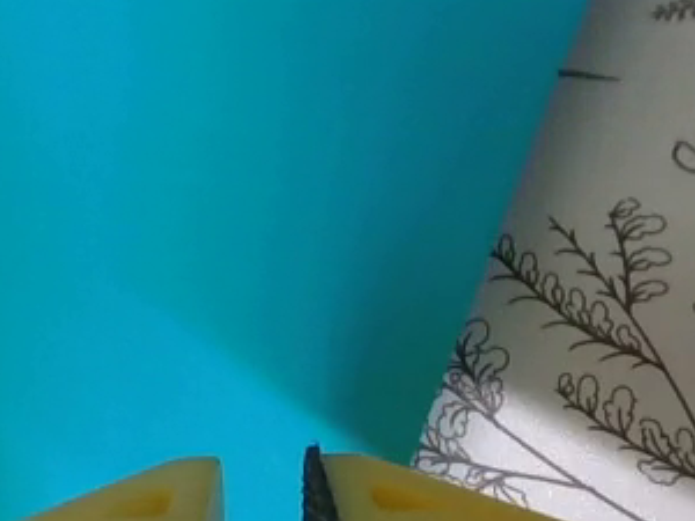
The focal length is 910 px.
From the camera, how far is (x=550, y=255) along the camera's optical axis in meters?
0.101

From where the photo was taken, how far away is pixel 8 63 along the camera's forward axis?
10.2cm

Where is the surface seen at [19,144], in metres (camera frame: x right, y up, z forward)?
(-0.040, 0.014, 0.106)

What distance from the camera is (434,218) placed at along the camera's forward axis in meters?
0.095

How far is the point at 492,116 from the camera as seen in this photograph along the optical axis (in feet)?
0.295

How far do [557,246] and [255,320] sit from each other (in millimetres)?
35

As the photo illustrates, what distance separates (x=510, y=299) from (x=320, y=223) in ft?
0.076

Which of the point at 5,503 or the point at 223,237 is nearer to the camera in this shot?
the point at 223,237

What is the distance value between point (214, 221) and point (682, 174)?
0.050 metres

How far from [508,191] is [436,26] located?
1.9 centimetres

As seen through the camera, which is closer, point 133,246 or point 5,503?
point 133,246

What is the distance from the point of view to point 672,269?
96 millimetres

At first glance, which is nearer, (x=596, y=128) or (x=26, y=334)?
(x=596, y=128)

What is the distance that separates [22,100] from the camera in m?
0.103

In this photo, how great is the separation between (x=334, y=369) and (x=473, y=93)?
0.037 meters

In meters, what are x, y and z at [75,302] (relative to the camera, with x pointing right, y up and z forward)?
(-0.034, -0.005, 0.113)

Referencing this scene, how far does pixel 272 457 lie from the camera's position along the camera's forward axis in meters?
0.118

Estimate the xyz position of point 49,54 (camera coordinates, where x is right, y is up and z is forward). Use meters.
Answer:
(-0.034, 0.024, 0.100)

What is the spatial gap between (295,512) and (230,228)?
4.1cm

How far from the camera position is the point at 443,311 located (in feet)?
0.330

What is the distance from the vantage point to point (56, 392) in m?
0.120
